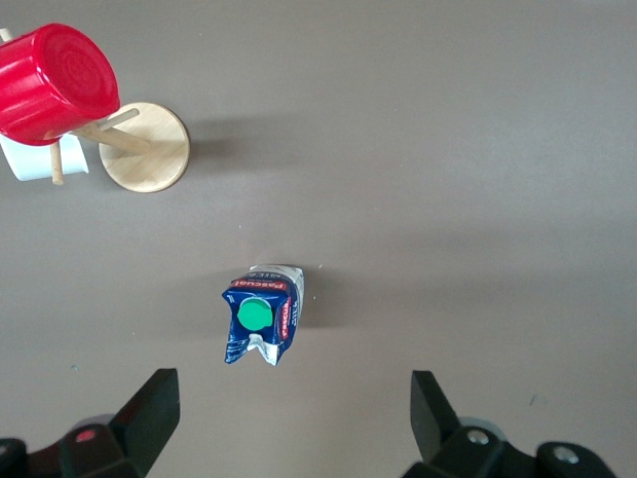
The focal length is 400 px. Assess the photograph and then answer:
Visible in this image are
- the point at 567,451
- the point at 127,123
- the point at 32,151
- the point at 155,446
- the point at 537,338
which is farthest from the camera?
the point at 537,338

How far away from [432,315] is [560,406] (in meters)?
0.250

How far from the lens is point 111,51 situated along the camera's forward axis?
0.556 metres

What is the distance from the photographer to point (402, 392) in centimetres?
60.0

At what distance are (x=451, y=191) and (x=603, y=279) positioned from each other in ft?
0.869

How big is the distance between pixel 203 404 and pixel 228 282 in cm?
19.5

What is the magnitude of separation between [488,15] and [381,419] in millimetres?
606

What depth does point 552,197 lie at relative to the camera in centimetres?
57.4

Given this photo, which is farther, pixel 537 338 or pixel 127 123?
pixel 537 338

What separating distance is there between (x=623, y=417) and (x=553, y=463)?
2.281ft

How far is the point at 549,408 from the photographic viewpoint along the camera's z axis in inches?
23.74

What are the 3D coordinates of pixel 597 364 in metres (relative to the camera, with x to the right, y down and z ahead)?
(0.424, 0.191, 0.596)

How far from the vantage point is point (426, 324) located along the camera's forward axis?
0.591 meters

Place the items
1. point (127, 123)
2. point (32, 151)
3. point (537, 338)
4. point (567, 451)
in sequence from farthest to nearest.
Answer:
1. point (537, 338)
2. point (127, 123)
3. point (32, 151)
4. point (567, 451)

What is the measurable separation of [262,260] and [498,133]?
38.5 centimetres

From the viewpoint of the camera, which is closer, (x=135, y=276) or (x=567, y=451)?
(x=567, y=451)

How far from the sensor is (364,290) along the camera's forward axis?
58.6 cm

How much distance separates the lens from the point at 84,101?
0.288 m

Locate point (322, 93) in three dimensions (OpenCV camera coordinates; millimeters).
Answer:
(5, -205, 561)

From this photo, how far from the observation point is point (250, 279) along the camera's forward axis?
0.434 m

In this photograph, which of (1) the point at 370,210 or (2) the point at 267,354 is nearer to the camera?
(2) the point at 267,354

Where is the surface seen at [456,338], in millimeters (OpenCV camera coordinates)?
(207, 150, 593)

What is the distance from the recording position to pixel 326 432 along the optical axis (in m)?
0.607
